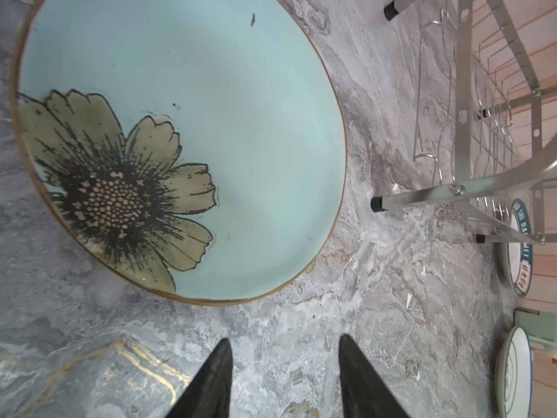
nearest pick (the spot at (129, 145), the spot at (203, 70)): spot at (129, 145)
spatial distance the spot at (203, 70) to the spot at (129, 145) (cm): 7
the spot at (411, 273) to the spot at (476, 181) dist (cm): 15
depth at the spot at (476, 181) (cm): 18
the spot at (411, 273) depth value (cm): 29
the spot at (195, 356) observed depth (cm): 15
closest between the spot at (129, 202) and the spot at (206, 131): spot at (129, 202)
